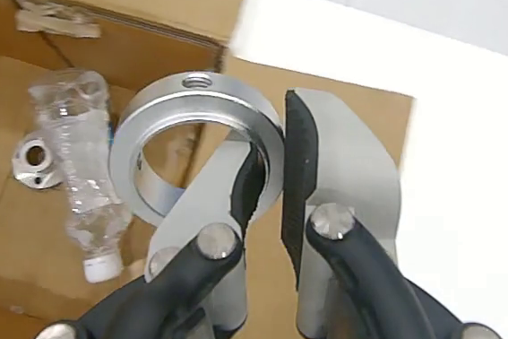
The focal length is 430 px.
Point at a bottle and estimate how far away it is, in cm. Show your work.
Location: (80, 165)
Opposite edges: (65, 72), (106, 279)
Size in pixels = √((106 - 65)² + (279 - 72)²) = 211 px
Real size ≈ 18.6 cm
Depth = focal length · real size / size in pixels = 430 · 18.6 / 211 = 37.9 cm
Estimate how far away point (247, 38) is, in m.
0.453
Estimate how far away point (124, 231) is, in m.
0.376
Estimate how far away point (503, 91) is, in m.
0.465
